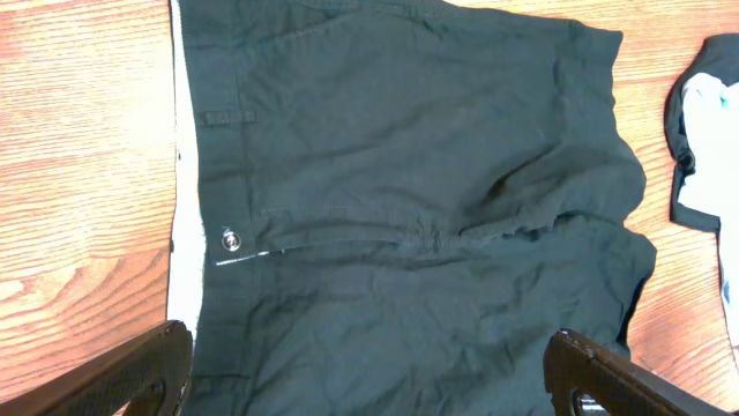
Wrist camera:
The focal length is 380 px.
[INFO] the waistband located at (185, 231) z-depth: 323 mm.
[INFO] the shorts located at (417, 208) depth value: 384 mm.
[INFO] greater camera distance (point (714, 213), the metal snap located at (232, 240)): Point (714, 213).
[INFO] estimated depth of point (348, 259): 360 mm.
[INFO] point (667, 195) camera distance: 503 mm.
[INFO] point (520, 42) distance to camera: 444 mm.
